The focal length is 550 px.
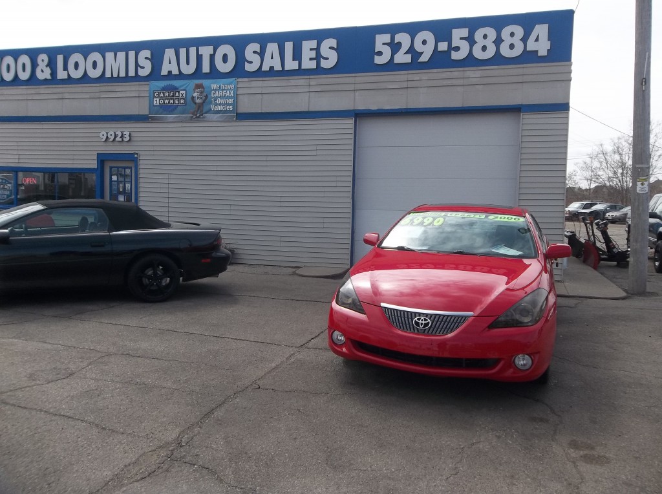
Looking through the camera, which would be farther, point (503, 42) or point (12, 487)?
point (503, 42)

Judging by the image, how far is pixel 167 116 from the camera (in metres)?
12.8

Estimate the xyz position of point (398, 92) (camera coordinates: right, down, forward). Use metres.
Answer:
(1.41, -3.22, 11.43)

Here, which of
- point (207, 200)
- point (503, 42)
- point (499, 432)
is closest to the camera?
point (499, 432)

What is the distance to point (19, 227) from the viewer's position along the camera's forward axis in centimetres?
696

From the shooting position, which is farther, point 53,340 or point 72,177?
point 72,177

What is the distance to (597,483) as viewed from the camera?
3.04 m

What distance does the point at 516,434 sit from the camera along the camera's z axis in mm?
3666

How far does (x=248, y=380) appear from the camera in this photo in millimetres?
4594

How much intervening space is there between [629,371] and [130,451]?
4390 mm

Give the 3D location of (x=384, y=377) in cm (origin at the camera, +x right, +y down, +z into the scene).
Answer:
(46, 112, 468)

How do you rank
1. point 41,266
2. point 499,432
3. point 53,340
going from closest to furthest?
point 499,432
point 53,340
point 41,266

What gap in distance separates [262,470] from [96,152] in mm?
12156

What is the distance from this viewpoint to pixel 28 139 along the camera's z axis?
1398cm

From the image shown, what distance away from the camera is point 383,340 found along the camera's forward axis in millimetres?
4133

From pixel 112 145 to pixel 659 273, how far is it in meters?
13.2

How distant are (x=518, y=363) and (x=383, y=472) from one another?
1.44 metres

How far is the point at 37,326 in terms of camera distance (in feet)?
20.3

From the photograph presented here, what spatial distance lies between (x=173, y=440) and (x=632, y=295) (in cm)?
854

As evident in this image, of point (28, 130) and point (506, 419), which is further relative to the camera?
point (28, 130)

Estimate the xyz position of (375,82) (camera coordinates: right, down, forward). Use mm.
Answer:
(932, -3463, 11531)

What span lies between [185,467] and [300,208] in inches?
361

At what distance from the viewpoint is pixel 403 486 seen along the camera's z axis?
9.79 feet
